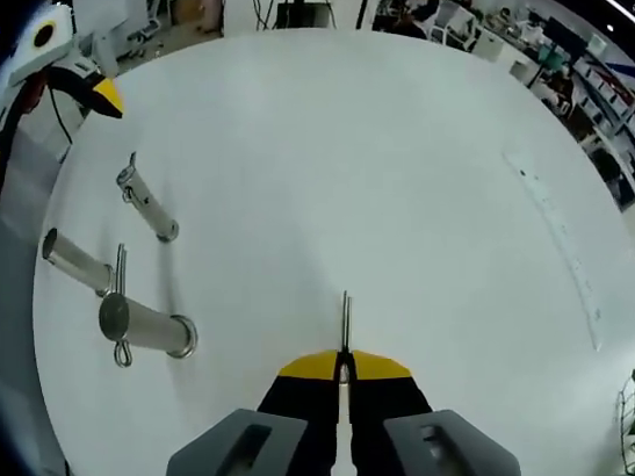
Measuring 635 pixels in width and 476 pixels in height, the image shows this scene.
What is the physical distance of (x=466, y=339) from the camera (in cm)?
13.3

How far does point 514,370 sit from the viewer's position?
121 millimetres

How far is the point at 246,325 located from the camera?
0.131 meters

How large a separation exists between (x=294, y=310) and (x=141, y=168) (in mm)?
189

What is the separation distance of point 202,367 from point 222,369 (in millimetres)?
12

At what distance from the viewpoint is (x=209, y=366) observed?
117 mm

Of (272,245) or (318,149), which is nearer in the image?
(272,245)

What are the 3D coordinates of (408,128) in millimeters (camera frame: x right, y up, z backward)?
(93, 115, -227)

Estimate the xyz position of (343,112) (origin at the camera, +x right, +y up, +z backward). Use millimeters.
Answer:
(25, 129, -228)

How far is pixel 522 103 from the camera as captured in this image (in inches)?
14.64

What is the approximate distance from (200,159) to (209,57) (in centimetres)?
26.9

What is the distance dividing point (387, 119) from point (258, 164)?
14.3cm

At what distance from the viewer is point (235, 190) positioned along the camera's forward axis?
172 millimetres

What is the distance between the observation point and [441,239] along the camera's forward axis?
0.167m

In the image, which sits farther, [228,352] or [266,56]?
[266,56]

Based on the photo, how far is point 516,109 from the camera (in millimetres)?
333
